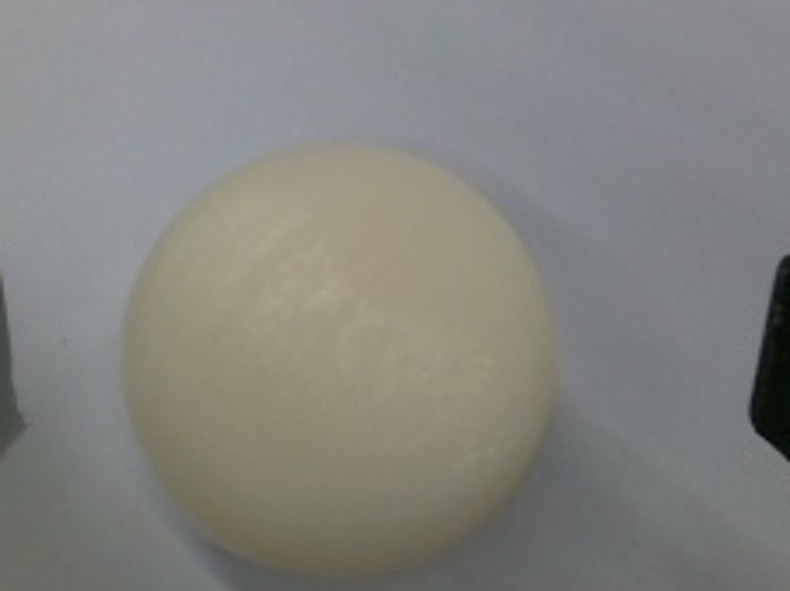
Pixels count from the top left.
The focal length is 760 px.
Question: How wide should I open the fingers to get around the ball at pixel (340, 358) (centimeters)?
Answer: 6.2 cm

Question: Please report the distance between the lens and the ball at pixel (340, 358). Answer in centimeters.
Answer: 10.5 cm

